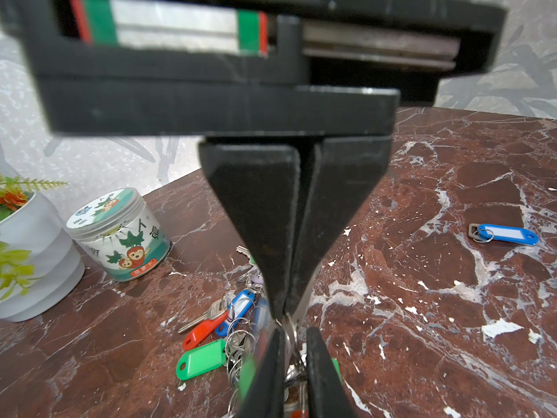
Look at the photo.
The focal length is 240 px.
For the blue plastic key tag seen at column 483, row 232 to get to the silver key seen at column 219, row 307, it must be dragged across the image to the left.
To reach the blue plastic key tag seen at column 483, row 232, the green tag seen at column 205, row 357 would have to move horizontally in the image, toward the right.
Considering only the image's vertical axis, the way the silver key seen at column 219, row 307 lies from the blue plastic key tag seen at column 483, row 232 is down.
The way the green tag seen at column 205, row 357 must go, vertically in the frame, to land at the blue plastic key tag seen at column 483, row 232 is up.
